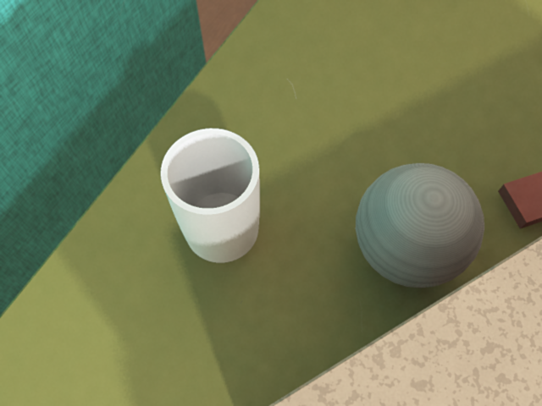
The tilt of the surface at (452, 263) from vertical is 27°.
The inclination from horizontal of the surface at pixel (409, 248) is 50°.
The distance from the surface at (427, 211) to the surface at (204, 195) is 4 in.
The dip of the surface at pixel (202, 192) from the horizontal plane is 87°.
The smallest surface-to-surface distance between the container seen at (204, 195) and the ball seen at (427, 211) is 2 in.
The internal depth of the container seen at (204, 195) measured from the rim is 2 in.
